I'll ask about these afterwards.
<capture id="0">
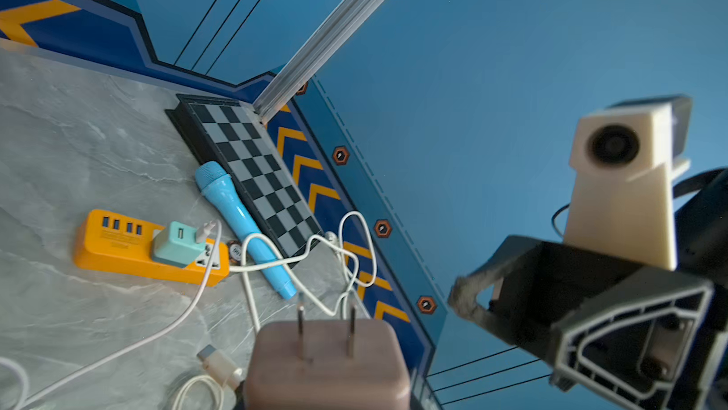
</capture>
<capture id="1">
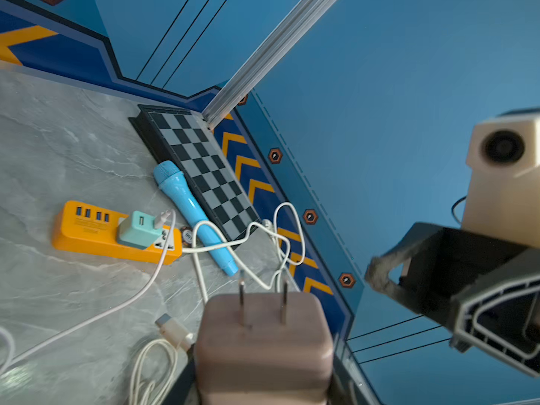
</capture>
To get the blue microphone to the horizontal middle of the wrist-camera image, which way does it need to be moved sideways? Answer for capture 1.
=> Right.
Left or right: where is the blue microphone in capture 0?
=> Left.
